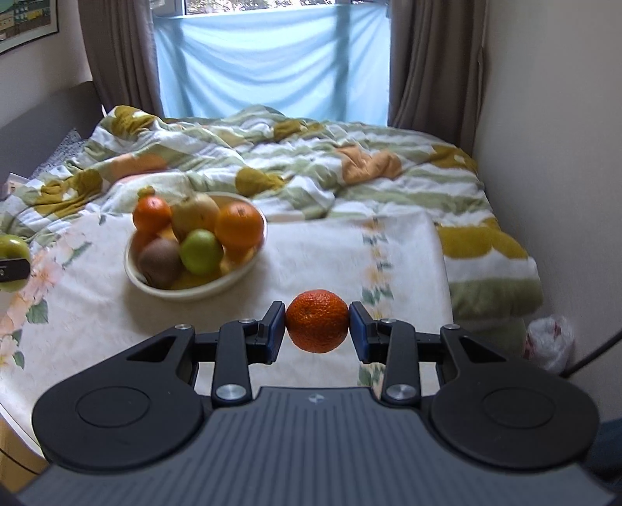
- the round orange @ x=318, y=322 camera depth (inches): 5.0
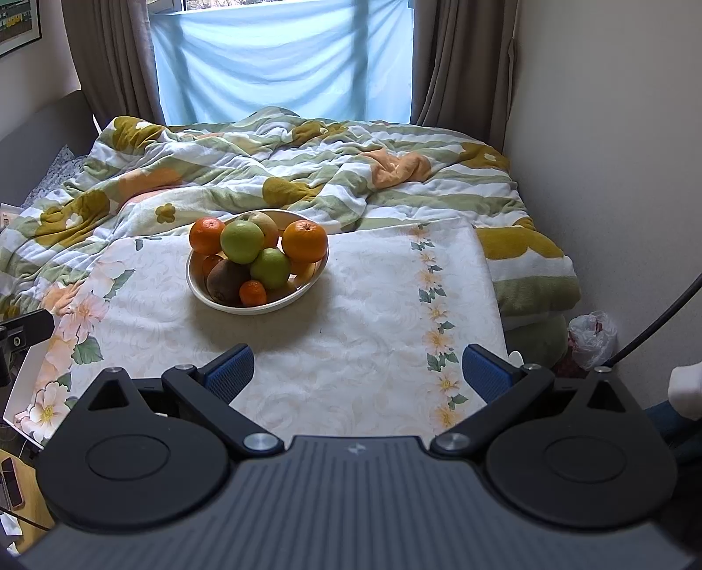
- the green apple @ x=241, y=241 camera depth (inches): 14.7
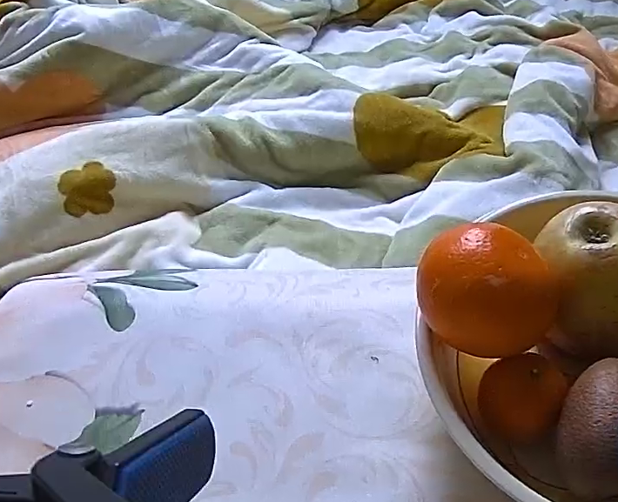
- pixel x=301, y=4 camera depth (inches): 38.6
